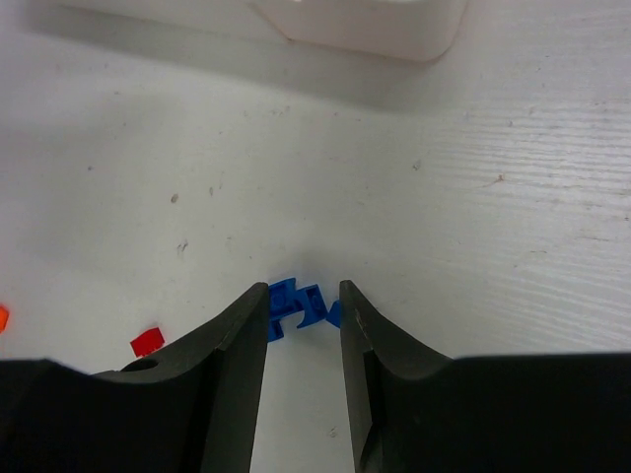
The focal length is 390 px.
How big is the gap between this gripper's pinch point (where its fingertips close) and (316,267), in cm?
3.2

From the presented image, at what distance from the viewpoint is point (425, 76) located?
0.163 meters

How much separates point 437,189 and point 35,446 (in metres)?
0.153

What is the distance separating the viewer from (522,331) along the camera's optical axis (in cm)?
14.9

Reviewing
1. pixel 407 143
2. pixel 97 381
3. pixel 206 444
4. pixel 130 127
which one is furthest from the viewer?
pixel 130 127

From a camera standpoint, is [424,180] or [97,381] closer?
[97,381]

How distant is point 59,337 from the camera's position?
0.809ft

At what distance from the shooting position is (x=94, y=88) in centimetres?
23.7

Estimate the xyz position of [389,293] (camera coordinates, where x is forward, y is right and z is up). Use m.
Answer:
(0.168, 0.031, -0.023)

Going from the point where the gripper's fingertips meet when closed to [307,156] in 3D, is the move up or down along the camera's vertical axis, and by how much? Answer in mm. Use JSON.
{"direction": "up", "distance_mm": 58}

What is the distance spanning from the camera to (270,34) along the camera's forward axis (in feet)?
0.587

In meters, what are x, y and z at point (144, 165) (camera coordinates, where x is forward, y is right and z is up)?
(0.220, -0.098, 0.042)

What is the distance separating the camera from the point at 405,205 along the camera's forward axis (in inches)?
6.52

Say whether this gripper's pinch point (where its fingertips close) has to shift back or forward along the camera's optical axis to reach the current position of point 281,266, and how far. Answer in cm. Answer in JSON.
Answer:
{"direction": "forward", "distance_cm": 3.8}

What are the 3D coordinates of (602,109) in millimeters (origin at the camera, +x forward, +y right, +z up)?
(139, 103, 47)

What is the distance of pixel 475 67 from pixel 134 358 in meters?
0.228

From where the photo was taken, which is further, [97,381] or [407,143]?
[407,143]

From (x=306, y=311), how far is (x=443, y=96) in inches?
4.29

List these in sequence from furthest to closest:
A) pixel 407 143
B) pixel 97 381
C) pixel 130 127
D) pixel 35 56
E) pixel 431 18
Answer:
pixel 35 56
pixel 130 127
pixel 407 143
pixel 431 18
pixel 97 381

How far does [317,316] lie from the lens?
174 mm

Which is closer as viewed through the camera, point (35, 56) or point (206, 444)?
point (206, 444)

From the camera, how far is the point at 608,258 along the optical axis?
13.8cm

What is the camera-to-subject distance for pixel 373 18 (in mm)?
126

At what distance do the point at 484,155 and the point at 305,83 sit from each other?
8.8 centimetres

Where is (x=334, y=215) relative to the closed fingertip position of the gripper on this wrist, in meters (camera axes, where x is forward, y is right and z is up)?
(0.028, 0.013, 0.030)

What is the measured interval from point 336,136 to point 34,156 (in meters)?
0.214

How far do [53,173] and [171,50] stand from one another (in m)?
0.115
